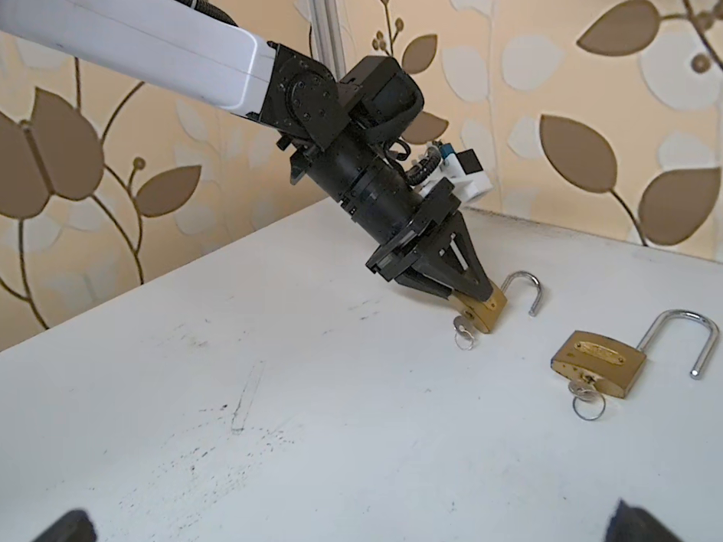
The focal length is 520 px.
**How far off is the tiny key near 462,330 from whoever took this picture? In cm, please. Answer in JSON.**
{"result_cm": 49.0}

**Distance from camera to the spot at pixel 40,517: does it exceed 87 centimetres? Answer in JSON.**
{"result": false}

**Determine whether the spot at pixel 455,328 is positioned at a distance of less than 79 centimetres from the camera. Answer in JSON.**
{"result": true}

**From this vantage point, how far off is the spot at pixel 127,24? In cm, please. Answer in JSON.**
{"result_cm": 32.1}

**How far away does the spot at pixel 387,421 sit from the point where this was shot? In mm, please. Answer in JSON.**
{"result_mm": 409}

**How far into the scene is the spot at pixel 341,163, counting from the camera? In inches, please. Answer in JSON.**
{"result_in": 17.2}

